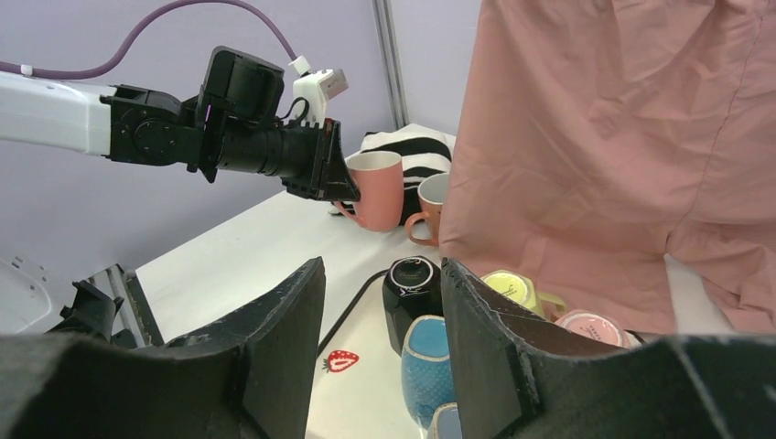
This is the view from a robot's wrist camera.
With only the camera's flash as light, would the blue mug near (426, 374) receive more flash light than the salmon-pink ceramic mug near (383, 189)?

Yes.

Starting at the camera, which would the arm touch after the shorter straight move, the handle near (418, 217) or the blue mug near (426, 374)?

The blue mug.

